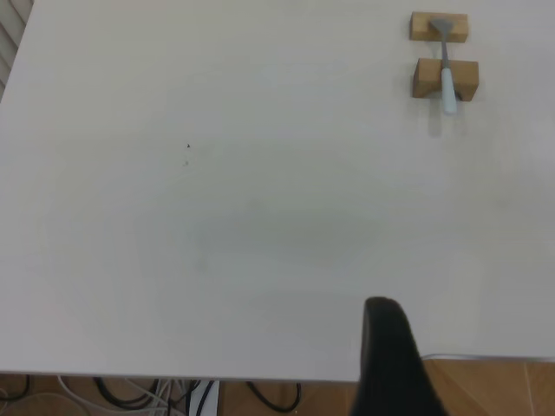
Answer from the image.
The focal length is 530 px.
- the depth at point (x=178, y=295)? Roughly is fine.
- That's 49 cm.
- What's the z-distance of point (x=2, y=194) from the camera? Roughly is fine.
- It's 54 cm away.
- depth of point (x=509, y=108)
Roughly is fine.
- It's about 56 cm away.
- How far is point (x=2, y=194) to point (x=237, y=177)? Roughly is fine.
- It comes to 24 cm.
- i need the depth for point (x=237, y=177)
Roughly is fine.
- Close to 54 cm.
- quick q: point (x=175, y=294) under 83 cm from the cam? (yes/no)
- yes
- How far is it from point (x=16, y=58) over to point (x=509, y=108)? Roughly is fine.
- Somewhere around 55 cm.
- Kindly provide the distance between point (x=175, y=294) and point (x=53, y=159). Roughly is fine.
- The distance is about 20 cm.
